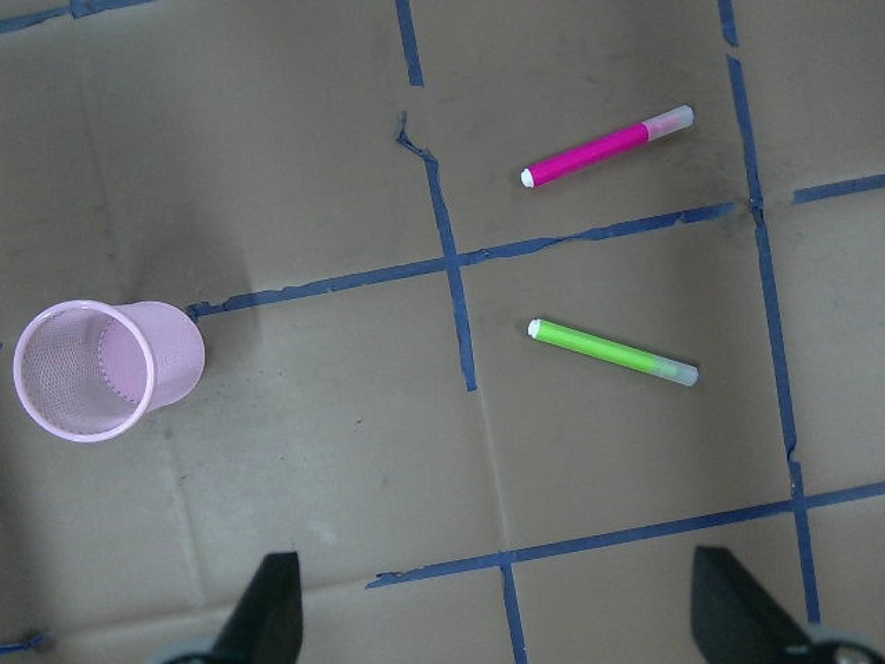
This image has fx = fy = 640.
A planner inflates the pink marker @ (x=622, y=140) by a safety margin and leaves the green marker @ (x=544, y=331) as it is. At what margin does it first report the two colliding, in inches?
3.9
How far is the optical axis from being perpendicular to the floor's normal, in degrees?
85
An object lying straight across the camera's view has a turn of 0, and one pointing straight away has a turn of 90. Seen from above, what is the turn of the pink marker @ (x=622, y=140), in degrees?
22
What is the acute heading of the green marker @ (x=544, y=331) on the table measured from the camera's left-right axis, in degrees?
17
